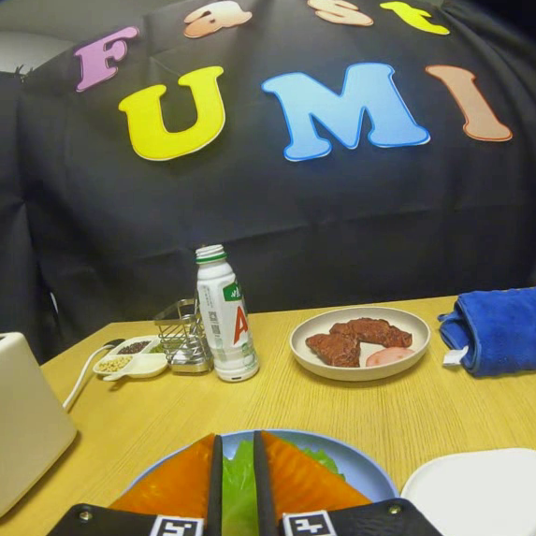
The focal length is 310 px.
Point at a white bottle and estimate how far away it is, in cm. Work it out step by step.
Position in the image: (224, 317)
Edges: (202, 318), (245, 308)
Size in pixels = √((245 − 202)² + (318 − 308)²) = 44 px
True size ≈ 5.8 cm
Depth = focal length × true size / size in pixels = 310 × 5.8 / 44 = 40.9 cm
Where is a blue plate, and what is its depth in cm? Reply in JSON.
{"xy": [363, 476], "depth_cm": 17.9}
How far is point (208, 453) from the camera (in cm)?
12.0
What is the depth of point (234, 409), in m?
0.349
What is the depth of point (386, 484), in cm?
15.7
